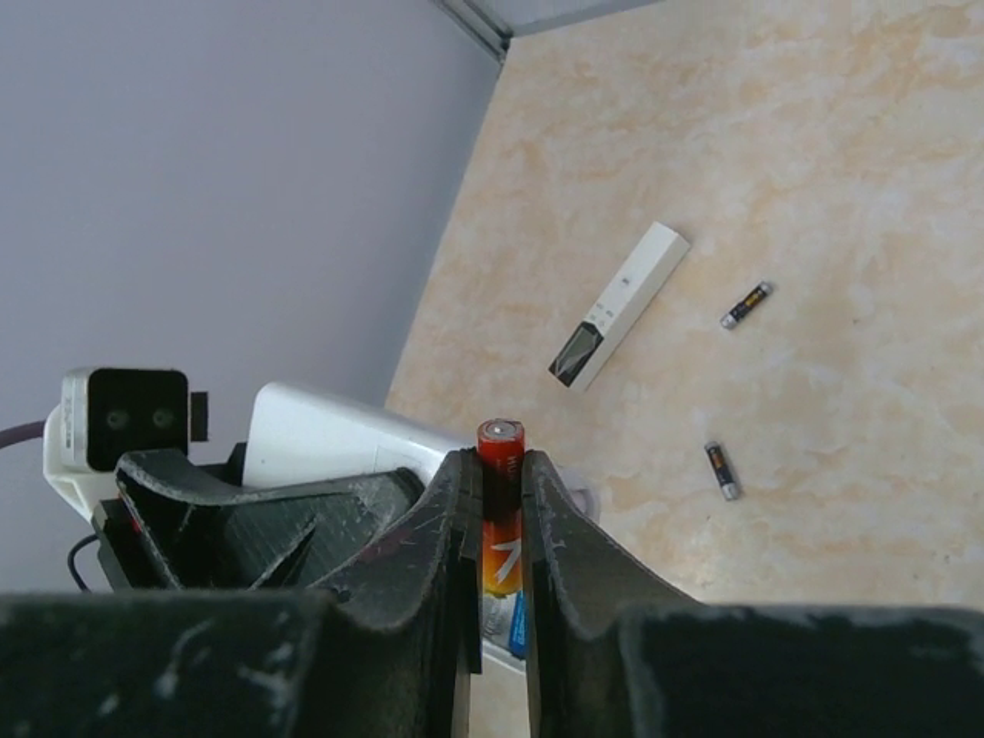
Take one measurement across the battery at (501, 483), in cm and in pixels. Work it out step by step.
Real size ≈ 3.9 cm
Edges: (501, 418), (501, 595)
Size in the image = 595 − 418 = 177 px
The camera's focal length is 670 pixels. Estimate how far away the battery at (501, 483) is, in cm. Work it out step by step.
Distance from the camera = focal length × real size ÷ size in the image = 670 × 3.9 ÷ 177 = 14.8 cm
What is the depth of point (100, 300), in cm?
57.4
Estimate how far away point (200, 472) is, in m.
0.231
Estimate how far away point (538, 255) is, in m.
0.646
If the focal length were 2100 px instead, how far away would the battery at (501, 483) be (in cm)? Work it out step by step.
Distance from the camera = focal length × real size ÷ size in the image = 2100 × 3.9 ÷ 177 = 46.3 cm
